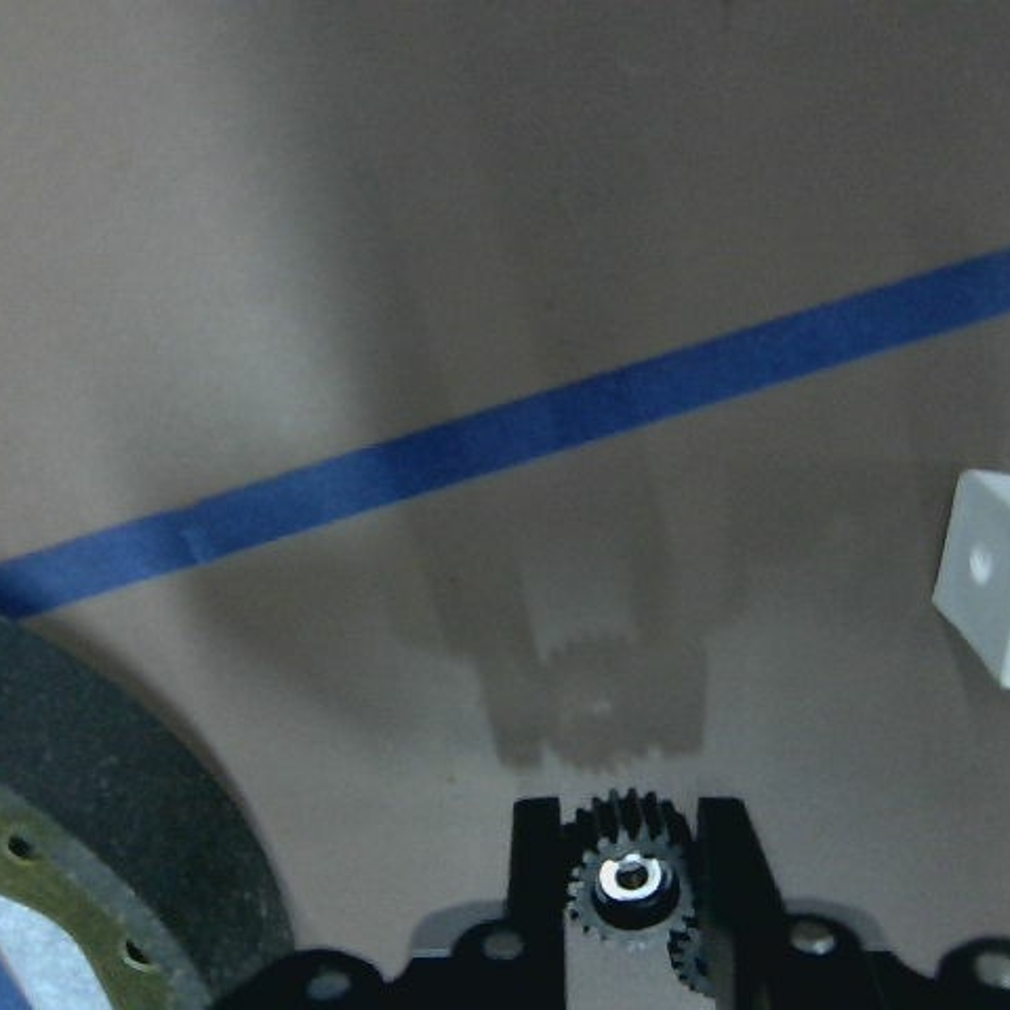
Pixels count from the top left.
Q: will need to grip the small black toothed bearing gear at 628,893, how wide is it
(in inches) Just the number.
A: 0.7
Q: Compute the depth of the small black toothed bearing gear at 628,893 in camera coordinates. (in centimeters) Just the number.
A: 14.5
